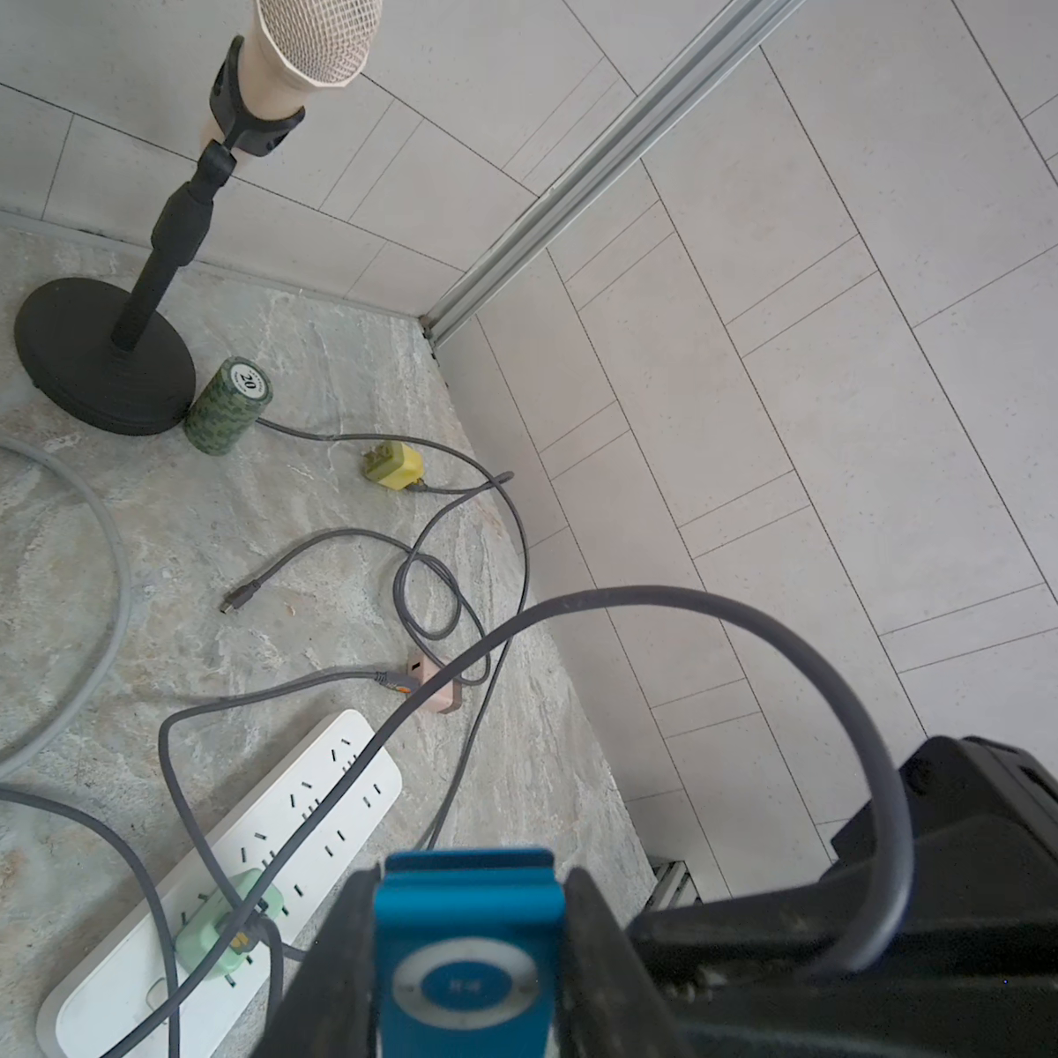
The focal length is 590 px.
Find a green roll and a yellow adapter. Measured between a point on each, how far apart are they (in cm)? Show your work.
Green roll: at (235, 394), depth: about 41.3 cm
Yellow adapter: at (394, 468), depth: about 56.1 cm
Offset across the image: about 9.5 cm
Depth offset = 56.1 - 41.3 = 14.8 cm
Total distance = sqrt(offset across the image^2 + depth offset^2) = sqrt(9.5^2 + 14.8^2) = 17.6 cm
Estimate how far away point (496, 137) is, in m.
0.55
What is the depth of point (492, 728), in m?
0.56
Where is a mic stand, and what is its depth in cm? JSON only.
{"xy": [100, 350], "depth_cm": 40.2}
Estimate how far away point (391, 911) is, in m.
0.07
